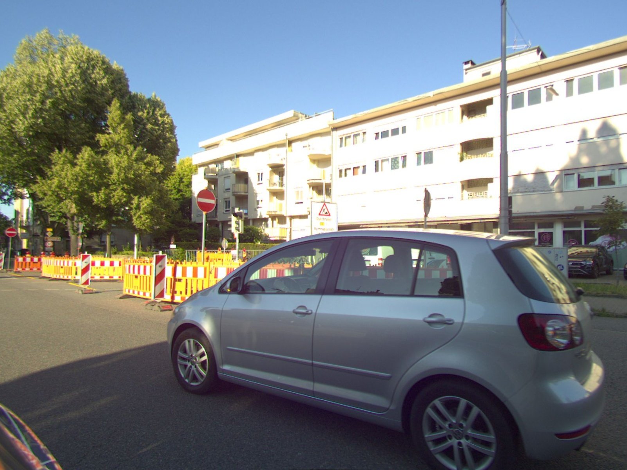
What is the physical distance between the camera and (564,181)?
23.5 meters

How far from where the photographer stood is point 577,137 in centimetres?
2308

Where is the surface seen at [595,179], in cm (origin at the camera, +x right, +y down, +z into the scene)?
(1655, -318, 2238)

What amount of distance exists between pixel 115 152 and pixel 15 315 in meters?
23.1

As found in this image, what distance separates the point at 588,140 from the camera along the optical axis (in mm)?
22705

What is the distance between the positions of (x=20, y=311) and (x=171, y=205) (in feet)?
75.5

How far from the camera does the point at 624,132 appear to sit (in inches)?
845

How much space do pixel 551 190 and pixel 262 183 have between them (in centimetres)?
2880

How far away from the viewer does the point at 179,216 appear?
53442mm

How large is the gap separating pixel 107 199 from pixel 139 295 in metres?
19.0

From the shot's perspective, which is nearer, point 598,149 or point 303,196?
point 598,149

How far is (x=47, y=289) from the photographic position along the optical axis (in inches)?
599

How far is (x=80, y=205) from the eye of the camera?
26.7 metres

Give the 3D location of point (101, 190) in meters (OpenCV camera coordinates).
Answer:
(-13.99, -2.87, 26.33)

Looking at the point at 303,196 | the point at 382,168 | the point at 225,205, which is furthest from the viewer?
the point at 225,205

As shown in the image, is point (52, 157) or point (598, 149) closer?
point (598, 149)

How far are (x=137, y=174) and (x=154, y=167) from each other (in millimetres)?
3334

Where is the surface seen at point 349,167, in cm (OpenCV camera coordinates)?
(331, -593, 3546)

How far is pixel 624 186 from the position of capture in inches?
842

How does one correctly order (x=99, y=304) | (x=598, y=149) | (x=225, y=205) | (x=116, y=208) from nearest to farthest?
(x=99, y=304) → (x=598, y=149) → (x=116, y=208) → (x=225, y=205)

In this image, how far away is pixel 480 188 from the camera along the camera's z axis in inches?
1115

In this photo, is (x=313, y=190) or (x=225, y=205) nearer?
(x=313, y=190)

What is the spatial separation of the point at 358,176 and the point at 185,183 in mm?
32474
